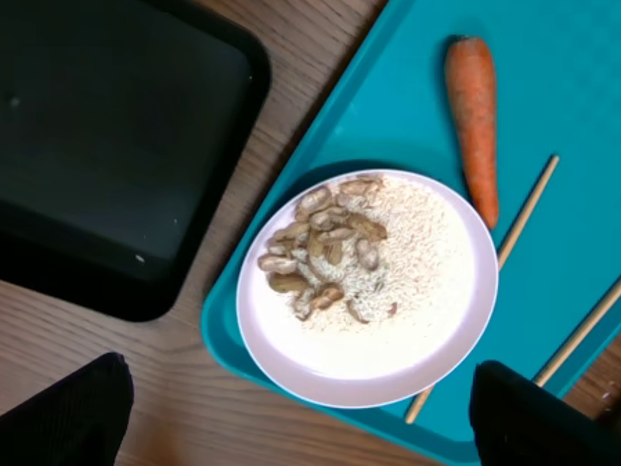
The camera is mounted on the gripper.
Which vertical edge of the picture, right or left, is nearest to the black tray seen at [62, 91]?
left
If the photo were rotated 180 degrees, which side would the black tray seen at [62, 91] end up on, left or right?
right
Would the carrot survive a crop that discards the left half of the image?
yes
